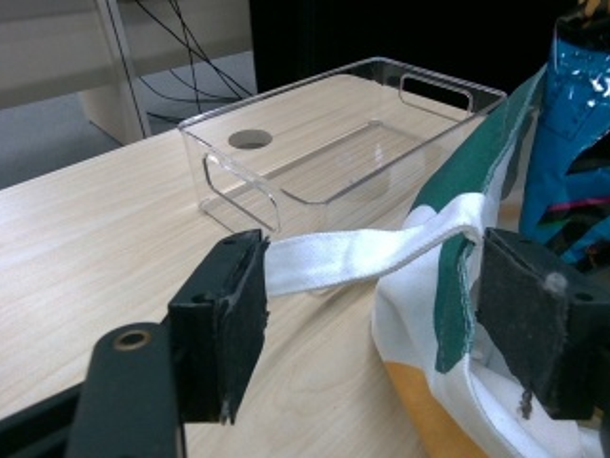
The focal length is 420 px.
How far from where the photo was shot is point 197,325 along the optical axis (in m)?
0.071

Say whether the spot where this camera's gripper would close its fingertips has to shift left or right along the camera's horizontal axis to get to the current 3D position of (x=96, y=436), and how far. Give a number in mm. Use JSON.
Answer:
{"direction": "left", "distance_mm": 44}

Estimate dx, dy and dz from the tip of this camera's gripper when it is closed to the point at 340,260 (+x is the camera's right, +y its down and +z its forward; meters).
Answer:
(-0.006, 0.004, 0.038)

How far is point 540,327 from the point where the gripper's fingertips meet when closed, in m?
0.047

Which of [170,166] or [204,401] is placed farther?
[170,166]

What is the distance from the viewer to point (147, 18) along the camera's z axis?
146.5 centimetres

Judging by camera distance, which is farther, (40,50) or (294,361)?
(40,50)

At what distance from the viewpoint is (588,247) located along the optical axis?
0.623ft

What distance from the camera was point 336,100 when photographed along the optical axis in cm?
54.6

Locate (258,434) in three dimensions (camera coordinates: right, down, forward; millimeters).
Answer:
(-24, 106, 216)

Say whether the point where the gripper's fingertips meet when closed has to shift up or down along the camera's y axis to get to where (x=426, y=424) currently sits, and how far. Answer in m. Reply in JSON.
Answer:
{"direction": "down", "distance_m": 0.077}

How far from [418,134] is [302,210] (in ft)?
0.951

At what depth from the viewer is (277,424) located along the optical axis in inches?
8.62

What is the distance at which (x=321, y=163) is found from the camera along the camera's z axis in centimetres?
43.0

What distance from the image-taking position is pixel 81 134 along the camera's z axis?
192.9cm

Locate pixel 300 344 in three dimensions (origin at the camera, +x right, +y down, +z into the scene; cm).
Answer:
(-0.2, 7.2, 25.8)

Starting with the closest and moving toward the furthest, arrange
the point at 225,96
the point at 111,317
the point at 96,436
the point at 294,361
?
the point at 96,436 → the point at 294,361 → the point at 111,317 → the point at 225,96

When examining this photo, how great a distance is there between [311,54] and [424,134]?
104.1 cm

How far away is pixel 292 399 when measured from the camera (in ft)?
0.754

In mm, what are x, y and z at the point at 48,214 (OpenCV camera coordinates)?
(-216, -12, 370)

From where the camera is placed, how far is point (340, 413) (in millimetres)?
223

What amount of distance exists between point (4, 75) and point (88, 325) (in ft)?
4.462

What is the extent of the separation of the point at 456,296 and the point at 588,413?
0.215 feet

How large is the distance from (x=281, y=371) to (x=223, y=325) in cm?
18.4

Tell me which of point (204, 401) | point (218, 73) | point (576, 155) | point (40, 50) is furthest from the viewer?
point (218, 73)

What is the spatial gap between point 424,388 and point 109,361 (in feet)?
0.489

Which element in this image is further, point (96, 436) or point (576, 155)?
point (576, 155)
